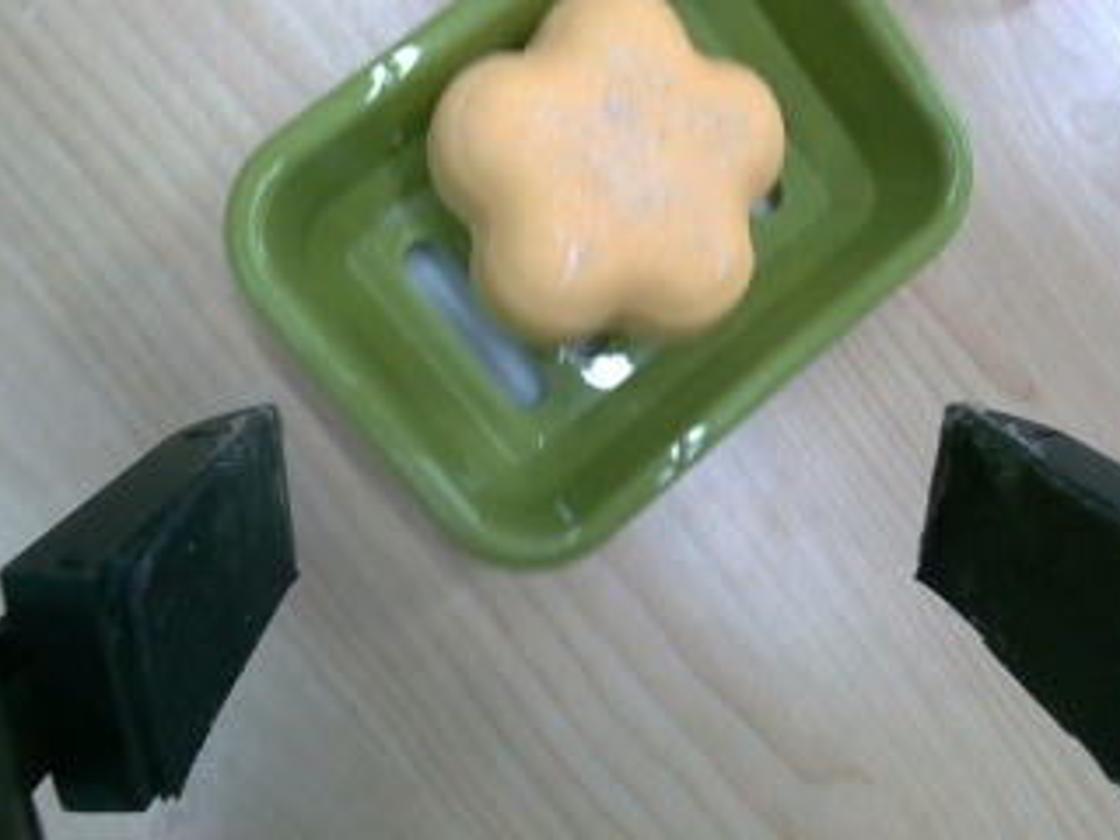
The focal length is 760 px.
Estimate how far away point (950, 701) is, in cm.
18.6
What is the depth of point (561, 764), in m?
0.171
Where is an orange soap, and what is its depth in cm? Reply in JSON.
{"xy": [607, 166], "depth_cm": 12.2}
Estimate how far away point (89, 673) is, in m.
0.061
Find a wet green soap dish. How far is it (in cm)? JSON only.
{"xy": [355, 229], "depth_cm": 14.8}
